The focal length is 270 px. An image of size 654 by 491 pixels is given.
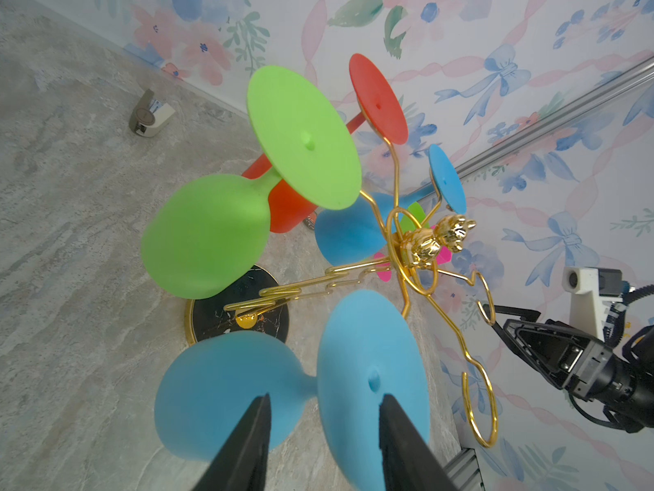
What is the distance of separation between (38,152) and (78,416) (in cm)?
26.9

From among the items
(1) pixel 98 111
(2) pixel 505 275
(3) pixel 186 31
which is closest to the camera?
(1) pixel 98 111

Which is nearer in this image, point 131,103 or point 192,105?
point 131,103

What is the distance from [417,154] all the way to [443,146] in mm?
71

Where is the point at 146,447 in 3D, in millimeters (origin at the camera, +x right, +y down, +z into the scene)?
(-193, 201, 286)

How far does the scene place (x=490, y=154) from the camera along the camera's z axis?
2.690 feet

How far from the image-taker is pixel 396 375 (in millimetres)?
128

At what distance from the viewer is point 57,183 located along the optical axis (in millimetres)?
309

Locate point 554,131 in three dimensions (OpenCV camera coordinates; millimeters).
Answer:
(598, -280, 738)

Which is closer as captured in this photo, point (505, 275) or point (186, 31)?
point (186, 31)

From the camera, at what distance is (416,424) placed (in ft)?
0.418

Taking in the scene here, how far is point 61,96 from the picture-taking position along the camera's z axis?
34.0 cm

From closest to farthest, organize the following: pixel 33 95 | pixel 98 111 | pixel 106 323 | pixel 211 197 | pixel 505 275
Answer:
pixel 211 197 < pixel 106 323 < pixel 33 95 < pixel 98 111 < pixel 505 275

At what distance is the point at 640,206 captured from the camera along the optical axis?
1.984 ft

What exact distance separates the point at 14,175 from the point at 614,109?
43.17 inches

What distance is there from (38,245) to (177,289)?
0.627ft

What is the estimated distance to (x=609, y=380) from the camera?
0.324 meters

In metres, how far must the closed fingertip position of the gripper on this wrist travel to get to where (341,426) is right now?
0.009

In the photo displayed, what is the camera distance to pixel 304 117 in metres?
0.148

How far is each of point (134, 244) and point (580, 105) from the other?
98.1 cm

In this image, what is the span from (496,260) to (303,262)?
58.6 cm

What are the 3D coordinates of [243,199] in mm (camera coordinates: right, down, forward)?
(-55, -28, 181)

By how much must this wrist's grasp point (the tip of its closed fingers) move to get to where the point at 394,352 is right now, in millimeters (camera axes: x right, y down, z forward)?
(34, -5, 39)

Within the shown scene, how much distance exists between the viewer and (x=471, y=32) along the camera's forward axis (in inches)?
20.20

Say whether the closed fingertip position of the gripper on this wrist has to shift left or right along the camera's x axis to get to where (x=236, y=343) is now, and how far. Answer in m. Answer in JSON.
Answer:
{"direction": "left", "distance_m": 0.058}

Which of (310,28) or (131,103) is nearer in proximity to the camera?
(131,103)

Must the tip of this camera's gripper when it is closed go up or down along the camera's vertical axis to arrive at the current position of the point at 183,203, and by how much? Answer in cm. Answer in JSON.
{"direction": "up", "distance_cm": 8.0}
